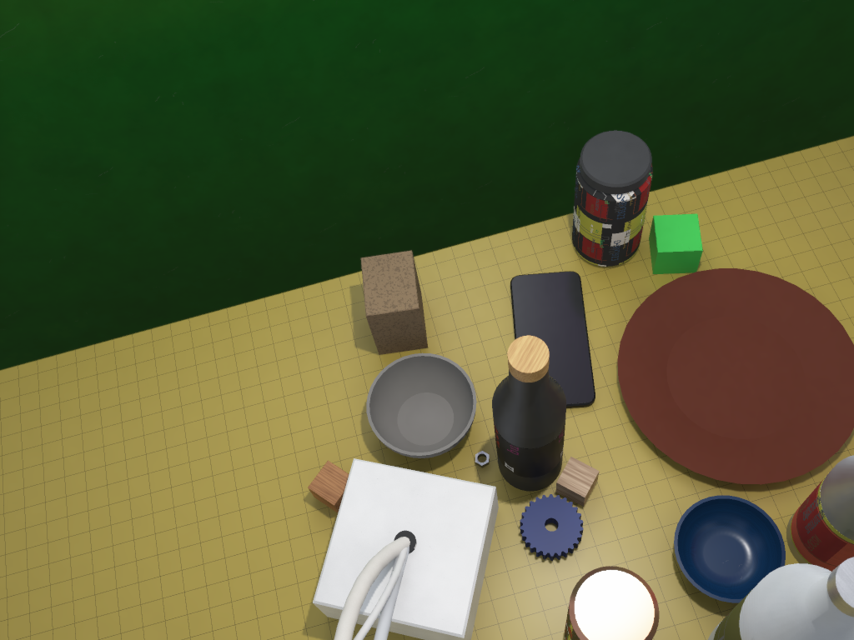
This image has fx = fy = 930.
- distance from camera to the plate at 739,376? (in cm)
- About 88.9 cm.
- distance camera the bowl at 421,405
(in cm)
- About 90.8 cm.
- In this image, is the block at 329,486 over 63 cm away from the camera?
- Yes.
- How far do you reckon the plate at 739,376 is from the surface at 489,502? (in cm)
- About 28.2 cm.
